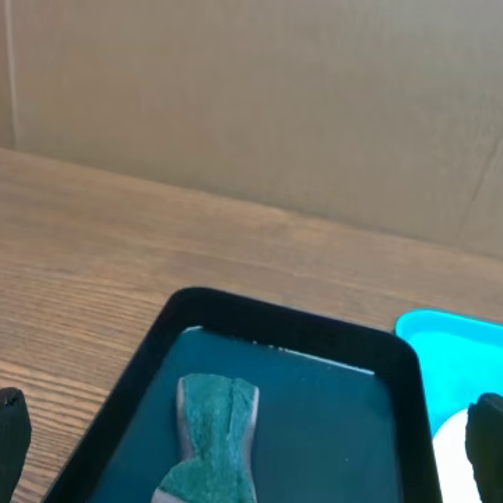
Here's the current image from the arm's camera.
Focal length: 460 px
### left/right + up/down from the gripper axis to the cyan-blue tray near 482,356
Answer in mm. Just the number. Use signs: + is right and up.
(206, -188)

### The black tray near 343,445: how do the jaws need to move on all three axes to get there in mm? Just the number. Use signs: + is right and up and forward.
(60, -169, 138)

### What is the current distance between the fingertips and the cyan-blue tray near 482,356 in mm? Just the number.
374

